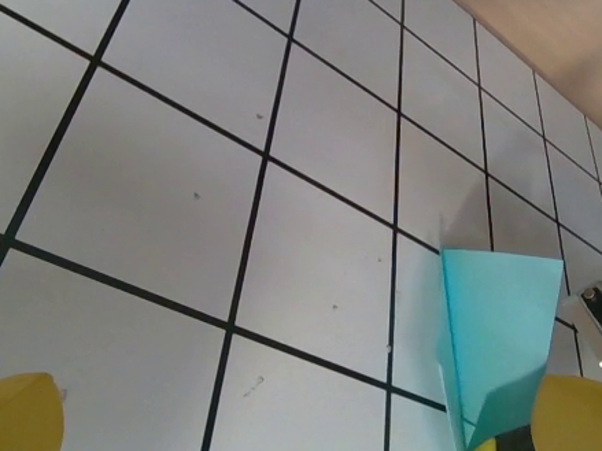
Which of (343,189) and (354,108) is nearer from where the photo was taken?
(343,189)

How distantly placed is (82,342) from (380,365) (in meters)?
0.16

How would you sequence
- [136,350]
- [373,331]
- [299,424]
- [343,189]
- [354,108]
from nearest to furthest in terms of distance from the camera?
1. [136,350]
2. [299,424]
3. [373,331]
4. [343,189]
5. [354,108]

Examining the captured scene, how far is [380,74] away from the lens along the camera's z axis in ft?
1.31

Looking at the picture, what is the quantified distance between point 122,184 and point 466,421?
8.60 inches

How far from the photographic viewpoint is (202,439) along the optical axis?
22.0 cm

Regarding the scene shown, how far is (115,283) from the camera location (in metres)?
0.22

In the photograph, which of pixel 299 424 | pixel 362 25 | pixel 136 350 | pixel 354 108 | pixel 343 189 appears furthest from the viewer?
pixel 362 25

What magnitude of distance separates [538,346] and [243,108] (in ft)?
0.66

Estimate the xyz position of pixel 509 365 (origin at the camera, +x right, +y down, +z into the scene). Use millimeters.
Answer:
(110, 74, 290)

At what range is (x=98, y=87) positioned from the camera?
0.816 ft

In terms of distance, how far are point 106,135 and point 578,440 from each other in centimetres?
21.8

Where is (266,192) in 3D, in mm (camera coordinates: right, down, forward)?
(-18, -18, 289)

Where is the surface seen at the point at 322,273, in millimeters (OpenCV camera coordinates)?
(12, 25, 292)

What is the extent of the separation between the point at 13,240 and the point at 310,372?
145 mm

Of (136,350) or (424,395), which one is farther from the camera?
(424,395)

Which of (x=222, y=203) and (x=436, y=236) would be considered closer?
(x=222, y=203)

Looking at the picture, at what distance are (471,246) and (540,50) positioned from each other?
33.0cm

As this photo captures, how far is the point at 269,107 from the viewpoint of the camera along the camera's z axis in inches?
12.37

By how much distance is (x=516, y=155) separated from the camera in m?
0.48

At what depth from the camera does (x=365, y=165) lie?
349mm

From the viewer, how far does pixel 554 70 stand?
2.031ft

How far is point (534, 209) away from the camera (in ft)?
1.54
